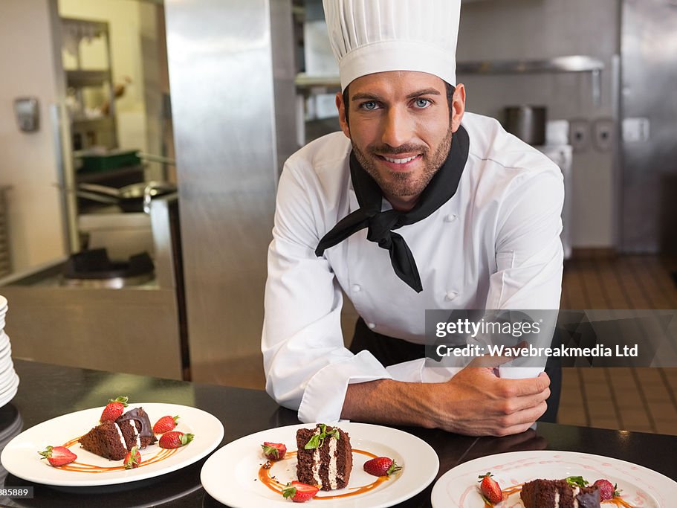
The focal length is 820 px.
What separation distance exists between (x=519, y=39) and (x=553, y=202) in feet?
17.7

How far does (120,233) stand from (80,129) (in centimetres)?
322

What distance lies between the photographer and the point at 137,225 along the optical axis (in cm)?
375

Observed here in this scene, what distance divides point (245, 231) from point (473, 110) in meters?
4.15

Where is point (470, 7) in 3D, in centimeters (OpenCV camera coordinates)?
(112, -208, 690)

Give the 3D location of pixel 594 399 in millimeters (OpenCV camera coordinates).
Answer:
(1240, 701, 3931)

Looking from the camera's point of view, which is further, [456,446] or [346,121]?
[346,121]

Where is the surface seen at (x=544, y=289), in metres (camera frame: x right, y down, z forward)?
(0.43, 0.07, 1.69)

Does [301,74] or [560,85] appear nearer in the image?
[301,74]

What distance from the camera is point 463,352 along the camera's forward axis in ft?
5.55

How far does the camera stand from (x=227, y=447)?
1.38 metres

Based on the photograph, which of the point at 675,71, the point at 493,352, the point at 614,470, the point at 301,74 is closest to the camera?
the point at 614,470

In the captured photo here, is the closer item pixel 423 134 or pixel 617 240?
pixel 423 134

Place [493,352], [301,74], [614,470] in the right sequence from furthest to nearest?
[301,74] → [493,352] → [614,470]

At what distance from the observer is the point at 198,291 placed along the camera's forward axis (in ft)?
11.3

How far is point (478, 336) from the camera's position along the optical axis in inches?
68.2

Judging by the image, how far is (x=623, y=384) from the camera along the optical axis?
13.5ft

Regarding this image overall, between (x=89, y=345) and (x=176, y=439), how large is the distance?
7.69ft

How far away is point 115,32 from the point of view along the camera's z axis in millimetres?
7332

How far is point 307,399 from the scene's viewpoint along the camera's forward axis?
62.4 inches

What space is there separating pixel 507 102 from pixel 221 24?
418cm

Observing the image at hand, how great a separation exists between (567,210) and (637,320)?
5.32m

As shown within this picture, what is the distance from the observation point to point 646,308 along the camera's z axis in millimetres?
5275
